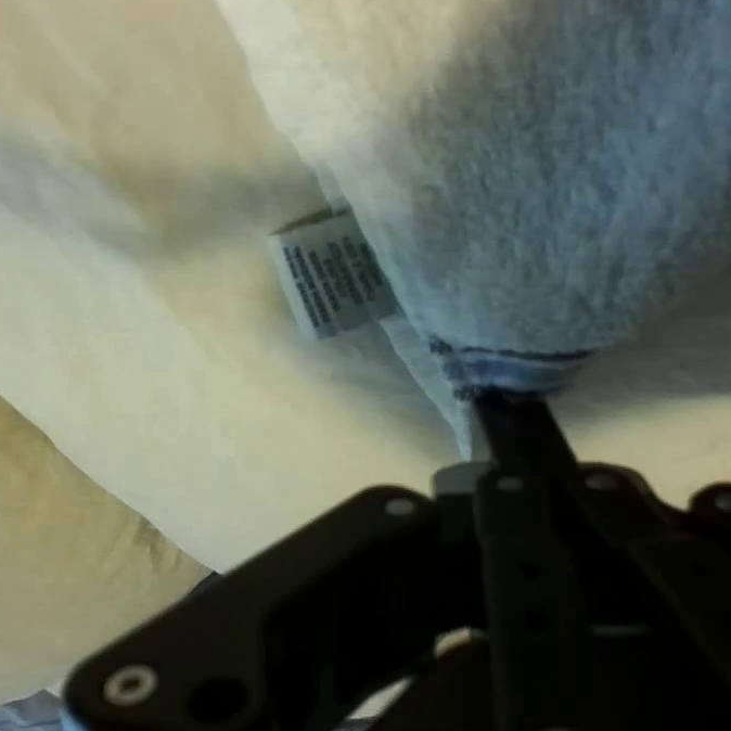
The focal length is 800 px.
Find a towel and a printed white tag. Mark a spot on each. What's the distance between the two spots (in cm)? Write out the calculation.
Towel: pixel (594, 201), depth ≈ 13.3 cm
Printed white tag: pixel (333, 273), depth ≈ 16.7 cm
Gap across the image ≈ 4.6 cm
Depth gap = 16.7 - 13.3 = 3.4 cm
Total distance = √(gap across the image² + depth gap²) = √(4.6² + 3.4²) = 5.7 cm
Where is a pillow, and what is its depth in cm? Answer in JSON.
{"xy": [129, 310], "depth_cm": 21.1}
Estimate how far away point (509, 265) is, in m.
0.14
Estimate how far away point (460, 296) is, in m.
0.15
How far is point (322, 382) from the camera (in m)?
0.21
